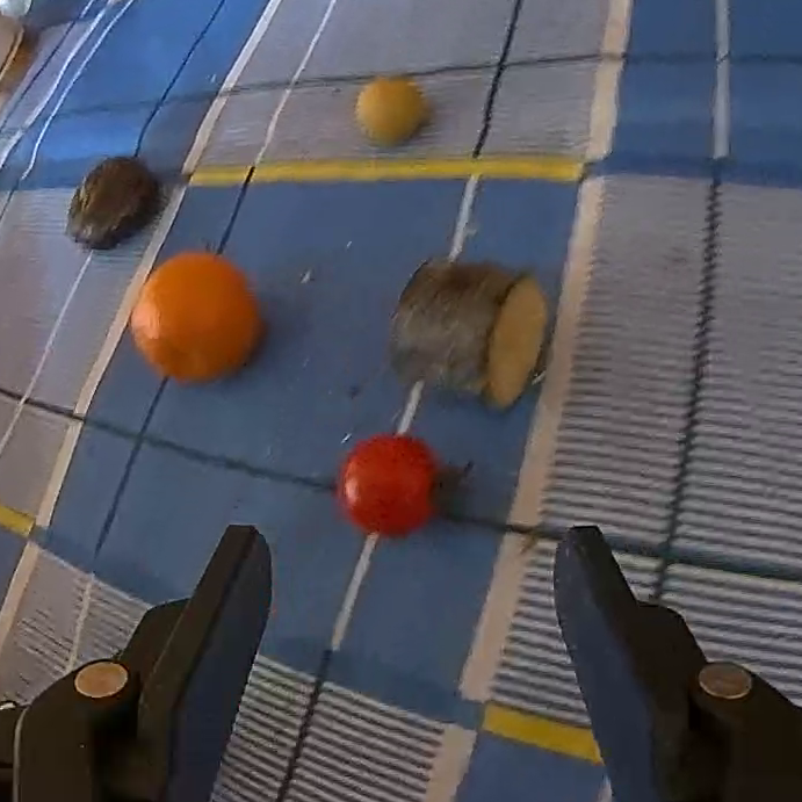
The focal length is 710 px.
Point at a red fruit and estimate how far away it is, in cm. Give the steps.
Location: (389, 484)
Endpoints: (342, 460), (440, 509)
Size in pixels = √((440 − 342)² + (509 − 460)²) = 110 px
Actual size ≈ 2.7 cm
Depth = focal length × actual size ÷ size in pixels = 710 × 2.7 ÷ 110 = 17.4 cm
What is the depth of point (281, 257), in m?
0.239
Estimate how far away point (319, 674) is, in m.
0.171
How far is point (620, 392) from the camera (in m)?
0.173
